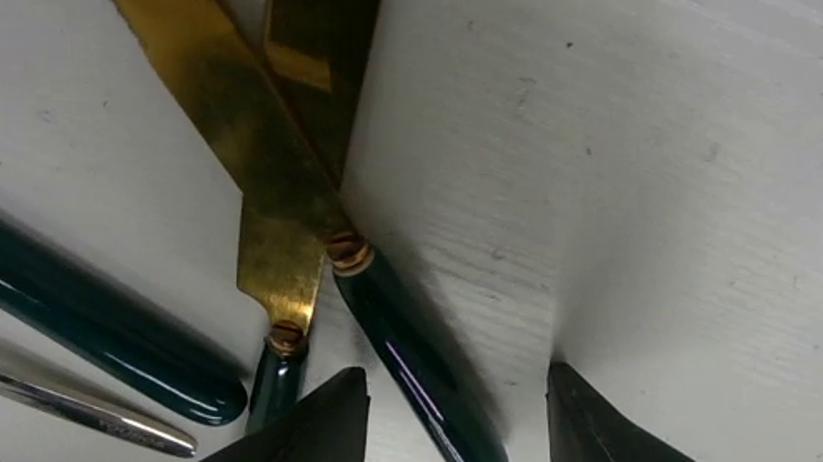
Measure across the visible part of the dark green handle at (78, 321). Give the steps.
Real size ≈ 1.6 cm
Opposite edges: (65, 345), (103, 282)
Apparent size = √((103 - 65)² + (345 - 282)²) = 74 px
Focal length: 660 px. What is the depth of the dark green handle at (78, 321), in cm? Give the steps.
Depth = focal length · real size / apparent size = 660 · 1.6 / 74 = 14.3 cm
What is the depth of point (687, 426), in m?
0.160
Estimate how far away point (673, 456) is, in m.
0.090
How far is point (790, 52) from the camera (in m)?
0.089
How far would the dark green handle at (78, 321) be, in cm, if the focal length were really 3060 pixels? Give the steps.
Depth = focal length · real size / apparent size = 3060 · 1.6 / 74 = 66.2 cm
